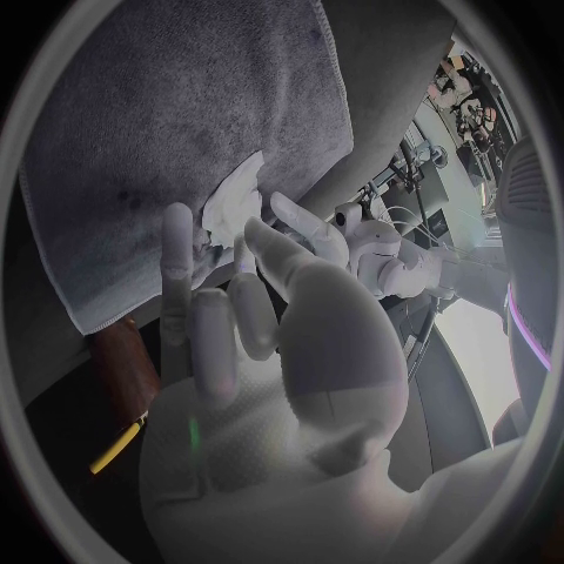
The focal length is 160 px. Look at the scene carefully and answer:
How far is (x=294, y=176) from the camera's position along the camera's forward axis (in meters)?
0.191

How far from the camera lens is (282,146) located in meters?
0.129

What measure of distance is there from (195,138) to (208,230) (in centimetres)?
9.6

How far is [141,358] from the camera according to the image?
0.516 ft

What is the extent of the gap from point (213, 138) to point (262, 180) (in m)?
0.082

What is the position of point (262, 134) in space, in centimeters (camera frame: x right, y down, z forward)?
(-1.2, -9.4, 10.5)

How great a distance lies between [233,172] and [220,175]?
0.040ft

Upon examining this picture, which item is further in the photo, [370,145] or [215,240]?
[370,145]

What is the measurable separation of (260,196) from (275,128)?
72mm

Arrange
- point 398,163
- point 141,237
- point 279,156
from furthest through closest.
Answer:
point 398,163
point 279,156
point 141,237

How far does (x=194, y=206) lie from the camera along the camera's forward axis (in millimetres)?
124

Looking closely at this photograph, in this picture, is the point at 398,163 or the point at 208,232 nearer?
the point at 208,232

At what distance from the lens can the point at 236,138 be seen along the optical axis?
9.4cm

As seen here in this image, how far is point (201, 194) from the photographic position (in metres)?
0.119

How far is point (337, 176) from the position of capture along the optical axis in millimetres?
288

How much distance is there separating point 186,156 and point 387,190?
1417 millimetres

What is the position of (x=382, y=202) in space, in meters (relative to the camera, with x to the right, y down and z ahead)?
(0.855, -0.519, 1.062)

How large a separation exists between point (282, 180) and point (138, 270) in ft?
0.610

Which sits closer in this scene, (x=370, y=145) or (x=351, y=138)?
(x=351, y=138)

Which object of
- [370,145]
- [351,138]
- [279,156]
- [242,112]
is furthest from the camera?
[370,145]

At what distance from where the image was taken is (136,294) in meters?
0.152

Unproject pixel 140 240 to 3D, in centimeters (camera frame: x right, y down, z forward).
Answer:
(-11.6, -2.8, 10.2)

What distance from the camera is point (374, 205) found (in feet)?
3.682
